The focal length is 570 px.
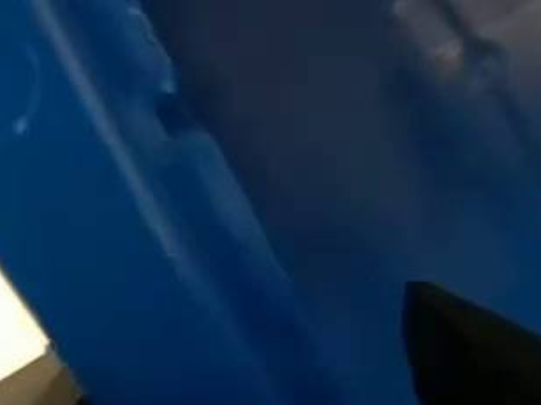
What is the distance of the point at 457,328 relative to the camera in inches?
3.36

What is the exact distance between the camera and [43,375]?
66 millimetres

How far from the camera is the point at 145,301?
0.195 feet

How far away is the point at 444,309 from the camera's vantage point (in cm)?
9.2

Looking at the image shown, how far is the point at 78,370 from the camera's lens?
6.0 cm

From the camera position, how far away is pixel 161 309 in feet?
0.20

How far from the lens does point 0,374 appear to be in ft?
1.70

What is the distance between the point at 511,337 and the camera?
0.08 meters
